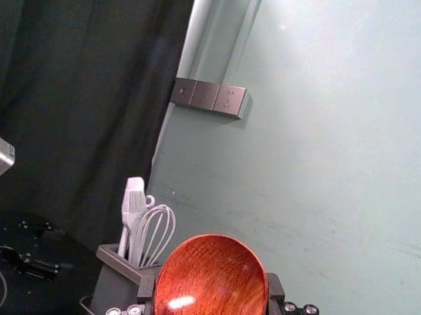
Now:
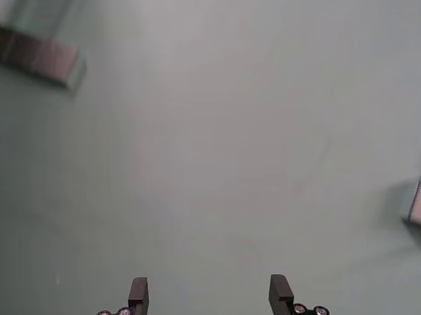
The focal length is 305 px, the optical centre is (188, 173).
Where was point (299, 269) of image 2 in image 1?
out of view
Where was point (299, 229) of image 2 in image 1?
out of view
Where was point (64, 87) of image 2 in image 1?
[236, 118]
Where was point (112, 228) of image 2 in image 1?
[288, 233]
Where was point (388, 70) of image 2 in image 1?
out of view
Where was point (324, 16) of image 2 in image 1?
out of view
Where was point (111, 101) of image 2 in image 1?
[276, 125]
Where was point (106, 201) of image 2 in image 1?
[281, 210]
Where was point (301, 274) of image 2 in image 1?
out of view
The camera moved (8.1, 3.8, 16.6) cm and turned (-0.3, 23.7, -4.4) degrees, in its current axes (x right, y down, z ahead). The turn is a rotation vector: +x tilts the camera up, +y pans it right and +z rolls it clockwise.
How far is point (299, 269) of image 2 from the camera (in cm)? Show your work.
Same point in image 1: out of view, so can't triangulate
Estimated depth ≈ 64.2 cm
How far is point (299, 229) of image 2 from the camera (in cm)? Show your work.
Same point in image 1: out of view, so can't triangulate
Estimated depth ≈ 65.3 cm
